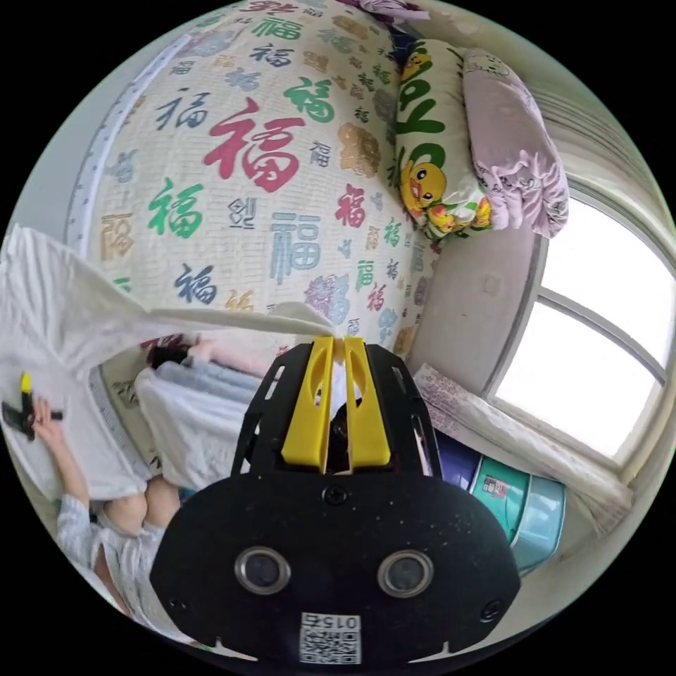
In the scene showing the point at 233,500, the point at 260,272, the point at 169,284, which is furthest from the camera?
the point at 260,272

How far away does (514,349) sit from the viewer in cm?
85.3

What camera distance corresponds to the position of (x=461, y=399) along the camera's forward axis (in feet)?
3.067

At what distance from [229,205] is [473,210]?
75.2 centimetres

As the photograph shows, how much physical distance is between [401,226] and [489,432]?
1130 millimetres

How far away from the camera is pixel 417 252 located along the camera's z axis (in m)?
0.894

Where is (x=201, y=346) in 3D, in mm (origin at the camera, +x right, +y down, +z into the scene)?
(-245, 8, 313)

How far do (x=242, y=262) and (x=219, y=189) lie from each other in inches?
6.64

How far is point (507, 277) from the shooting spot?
2.630ft

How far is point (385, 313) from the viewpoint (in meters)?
0.898

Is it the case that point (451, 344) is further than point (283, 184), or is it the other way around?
point (451, 344)

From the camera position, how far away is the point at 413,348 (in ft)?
4.179

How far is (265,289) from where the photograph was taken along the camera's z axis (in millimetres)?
453

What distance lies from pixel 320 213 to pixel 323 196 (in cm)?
4.8

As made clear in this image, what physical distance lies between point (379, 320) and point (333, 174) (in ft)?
2.012

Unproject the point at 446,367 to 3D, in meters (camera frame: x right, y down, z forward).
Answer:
(0.693, 0.161, 1.129)

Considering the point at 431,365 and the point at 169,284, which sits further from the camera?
the point at 431,365

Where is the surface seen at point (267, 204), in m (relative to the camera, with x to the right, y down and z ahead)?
(-0.154, -0.305, 0.365)

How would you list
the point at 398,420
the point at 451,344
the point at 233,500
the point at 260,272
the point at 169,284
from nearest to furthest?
the point at 233,500
the point at 398,420
the point at 169,284
the point at 260,272
the point at 451,344

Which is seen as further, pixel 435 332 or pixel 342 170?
pixel 435 332

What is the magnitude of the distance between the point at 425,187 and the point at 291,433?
71.6cm

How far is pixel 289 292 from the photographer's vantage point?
50.6 centimetres

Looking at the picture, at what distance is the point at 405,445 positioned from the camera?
0.200 feet
